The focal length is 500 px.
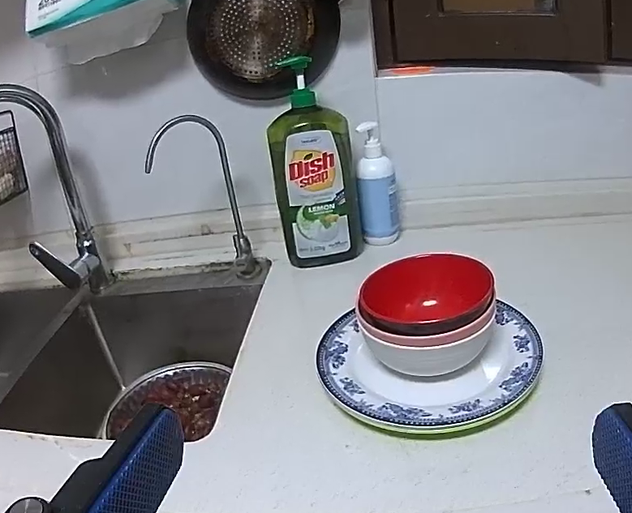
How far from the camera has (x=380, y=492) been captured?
13.54 inches

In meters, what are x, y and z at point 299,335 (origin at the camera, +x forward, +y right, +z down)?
(0.558, -0.019, 0.088)

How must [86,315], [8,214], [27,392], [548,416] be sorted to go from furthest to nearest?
[8,214], [86,315], [27,392], [548,416]

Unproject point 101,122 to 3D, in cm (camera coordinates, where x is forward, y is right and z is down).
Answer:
(76.5, -36.5, -22.2)

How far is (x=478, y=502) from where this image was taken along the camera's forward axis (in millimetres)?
316

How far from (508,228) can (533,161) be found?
0.387ft

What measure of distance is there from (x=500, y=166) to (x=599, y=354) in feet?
1.27

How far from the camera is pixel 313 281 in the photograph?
67.1 centimetres

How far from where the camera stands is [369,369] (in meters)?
0.46

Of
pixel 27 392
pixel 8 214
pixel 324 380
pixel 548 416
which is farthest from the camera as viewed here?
pixel 8 214

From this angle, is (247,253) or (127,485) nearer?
(127,485)

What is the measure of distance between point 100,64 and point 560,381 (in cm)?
78.8

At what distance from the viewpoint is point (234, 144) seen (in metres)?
0.76

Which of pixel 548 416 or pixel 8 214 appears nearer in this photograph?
pixel 548 416

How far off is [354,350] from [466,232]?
341 millimetres

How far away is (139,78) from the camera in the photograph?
727 millimetres

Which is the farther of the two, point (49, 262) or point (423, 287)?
point (49, 262)

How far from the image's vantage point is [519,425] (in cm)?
37.6

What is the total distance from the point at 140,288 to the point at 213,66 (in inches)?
14.09

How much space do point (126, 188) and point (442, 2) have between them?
0.60 meters

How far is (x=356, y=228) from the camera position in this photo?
27.71 inches

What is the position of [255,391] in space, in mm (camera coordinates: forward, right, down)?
(478, -61, 132)

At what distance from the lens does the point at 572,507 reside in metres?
0.29
